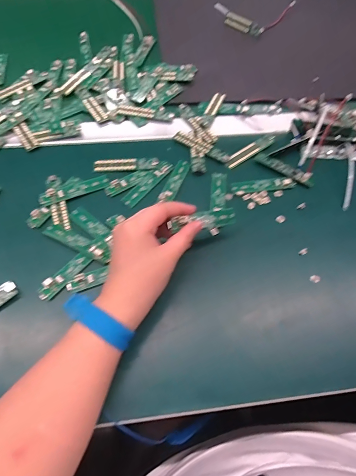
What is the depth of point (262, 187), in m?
0.420
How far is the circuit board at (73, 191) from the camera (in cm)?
40.3
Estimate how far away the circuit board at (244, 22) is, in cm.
60.5
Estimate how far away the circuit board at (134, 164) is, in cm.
42.9
